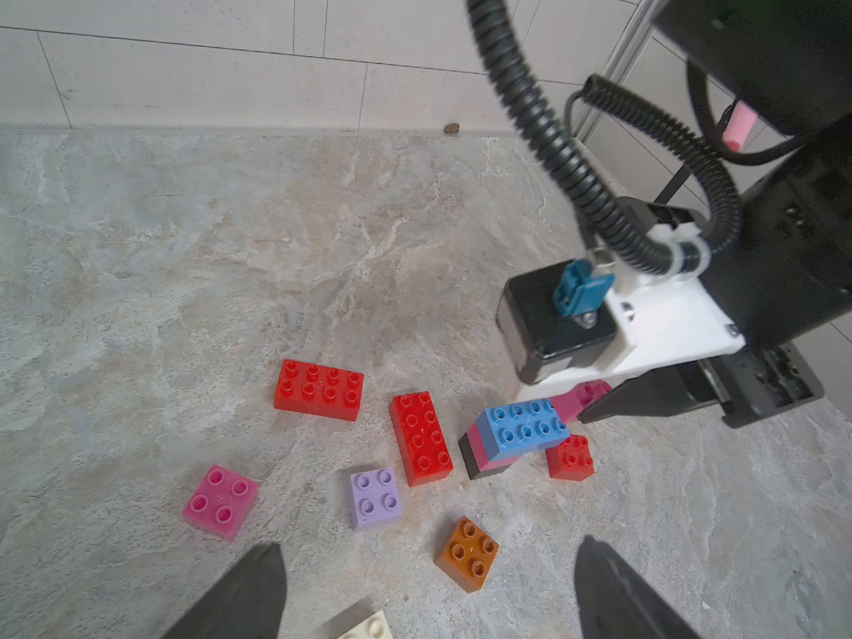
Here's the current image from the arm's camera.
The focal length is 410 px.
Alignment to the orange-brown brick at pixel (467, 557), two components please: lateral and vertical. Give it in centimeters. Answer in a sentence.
For a straight-on approach to the orange-brown brick at pixel (467, 557), shift the end effector 2.3 centimeters right and 16.5 centimeters down.
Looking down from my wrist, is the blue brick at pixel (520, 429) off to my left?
no
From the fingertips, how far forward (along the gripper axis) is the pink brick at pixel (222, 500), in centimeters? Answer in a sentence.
Counting only the direction the gripper points, the pink brick at pixel (222, 500) is ahead of the jaw tips by 11.4 centimeters.
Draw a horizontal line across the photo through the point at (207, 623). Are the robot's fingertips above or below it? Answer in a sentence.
In the photo, the robot's fingertips are above the point at (207, 623).
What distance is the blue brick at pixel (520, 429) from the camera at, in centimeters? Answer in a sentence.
The z-distance from the camera to the blue brick at pixel (520, 429) is 29.2 centimeters.
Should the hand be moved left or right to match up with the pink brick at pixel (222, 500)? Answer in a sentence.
In this image, the pink brick at pixel (222, 500) sits on the gripper's left.
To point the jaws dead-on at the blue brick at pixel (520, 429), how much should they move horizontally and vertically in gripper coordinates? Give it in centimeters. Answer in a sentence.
To center the blue brick at pixel (520, 429) on the tool axis, the gripper moves 6.2 centimeters right and 10.7 centimeters down.
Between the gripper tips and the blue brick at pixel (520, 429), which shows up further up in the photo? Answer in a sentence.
In the photo, the blue brick at pixel (520, 429) appears further up.
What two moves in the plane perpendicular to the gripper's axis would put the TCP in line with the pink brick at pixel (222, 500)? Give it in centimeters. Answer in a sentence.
The sideways and vertical offset from the gripper's axis to the pink brick at pixel (222, 500) is 12.6 centimeters left and 11.4 centimeters down.
